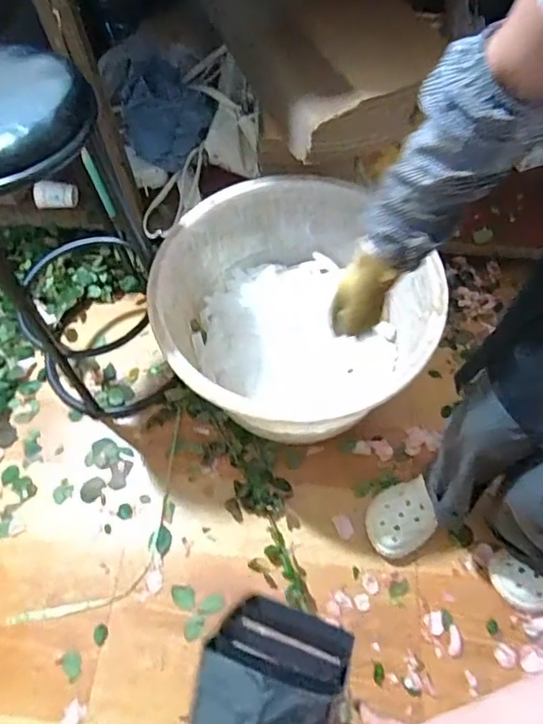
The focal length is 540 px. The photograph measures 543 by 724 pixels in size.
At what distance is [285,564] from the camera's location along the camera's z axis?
3.796 ft

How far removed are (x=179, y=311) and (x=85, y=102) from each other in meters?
0.48

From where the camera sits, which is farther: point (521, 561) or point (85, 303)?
point (85, 303)

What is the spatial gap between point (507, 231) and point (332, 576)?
3.020ft

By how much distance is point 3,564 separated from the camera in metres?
1.20

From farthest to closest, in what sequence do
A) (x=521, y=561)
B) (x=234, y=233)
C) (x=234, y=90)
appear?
1. (x=234, y=90)
2. (x=234, y=233)
3. (x=521, y=561)

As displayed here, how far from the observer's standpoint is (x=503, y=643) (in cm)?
109.3

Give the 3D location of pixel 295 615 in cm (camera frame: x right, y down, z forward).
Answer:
(3.6, 33.8, 77.6)

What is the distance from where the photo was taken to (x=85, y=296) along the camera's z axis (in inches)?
58.06

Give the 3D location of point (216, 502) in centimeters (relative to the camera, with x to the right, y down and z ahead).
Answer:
(-11.6, 29.7, 122.6)

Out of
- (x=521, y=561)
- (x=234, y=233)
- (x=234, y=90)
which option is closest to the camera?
(x=521, y=561)

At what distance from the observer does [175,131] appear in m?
1.35

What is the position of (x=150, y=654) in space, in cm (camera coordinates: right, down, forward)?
(-22.7, 55.0, 111.4)

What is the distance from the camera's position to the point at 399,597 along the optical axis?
1140 mm

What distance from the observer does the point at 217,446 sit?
4.217 feet

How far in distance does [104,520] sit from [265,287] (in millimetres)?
628

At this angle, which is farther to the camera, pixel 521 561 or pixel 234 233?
pixel 234 233

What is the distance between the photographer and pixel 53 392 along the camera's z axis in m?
1.38

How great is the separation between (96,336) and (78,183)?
401mm

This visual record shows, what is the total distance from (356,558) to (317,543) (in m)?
0.09

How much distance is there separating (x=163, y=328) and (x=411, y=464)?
2.143 feet

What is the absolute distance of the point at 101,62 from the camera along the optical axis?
53.48 inches
